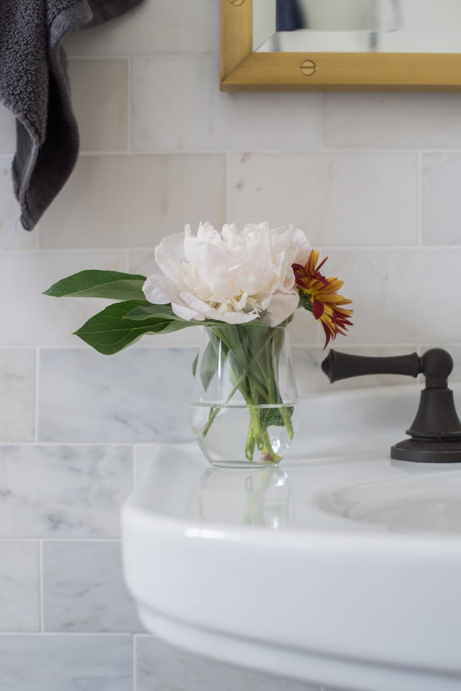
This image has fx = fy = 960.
Camera distance of the red and yellow flower @ column 322, row 297? Tell me briefly.
Close to 0.688 m.

is the white subway tile @ column 214, row 111 nearer to camera compared to the glass bud vase @ column 243, row 396
no

am i right that the white peony flower @ column 229, row 272 is further from camera than point column 111, row 513
no

Compute the norm of the vector from the large green leaf @ column 123, row 327 to the white peony flower @ column 229, row 272. Tell me briefly.
Around 0.088 m, point to point.

